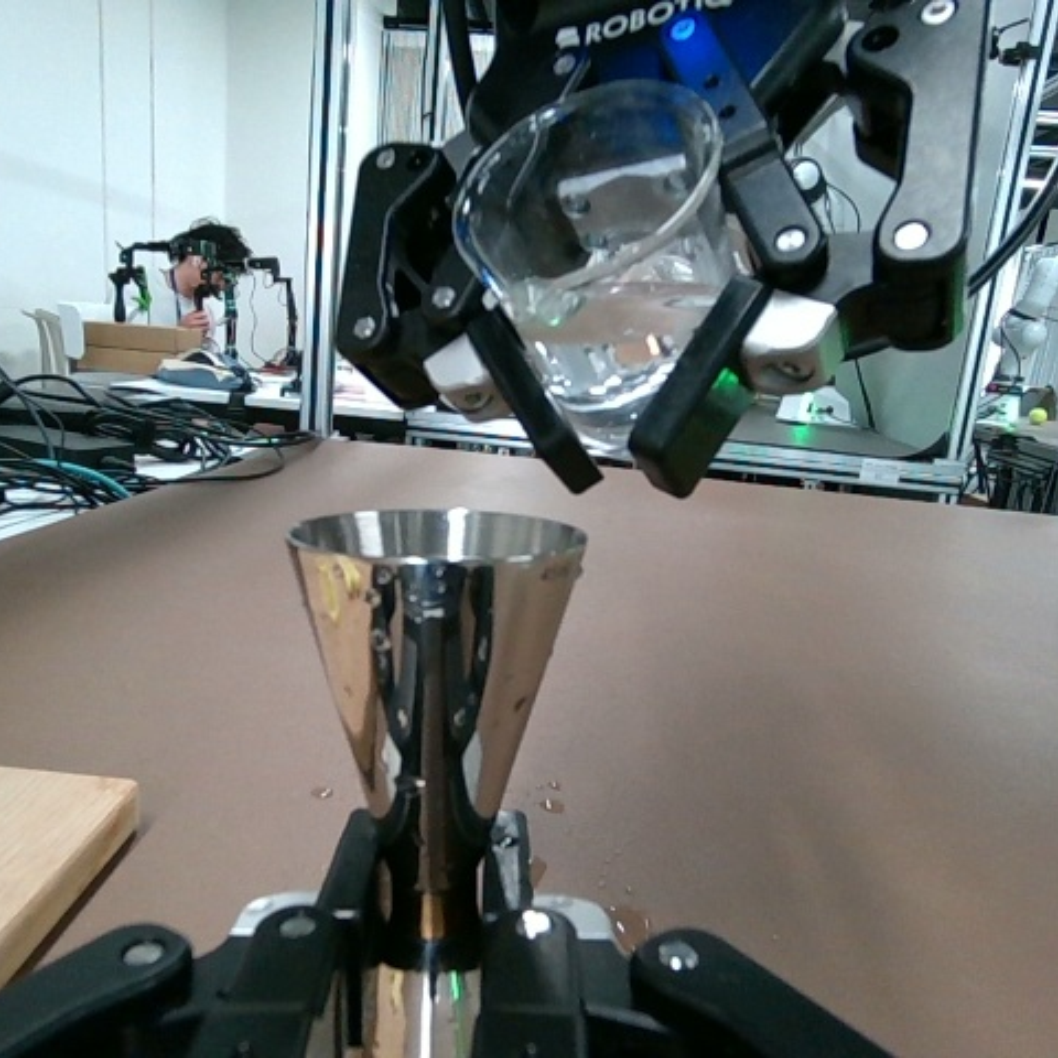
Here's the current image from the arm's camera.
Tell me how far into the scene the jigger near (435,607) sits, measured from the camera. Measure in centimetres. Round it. It's roughly 11 cm from the lens.
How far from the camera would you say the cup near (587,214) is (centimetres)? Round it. Somewhere near 20 cm.
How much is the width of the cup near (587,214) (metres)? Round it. I'd estimate 0.05 m.
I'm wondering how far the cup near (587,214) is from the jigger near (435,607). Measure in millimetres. Close to 130 mm.
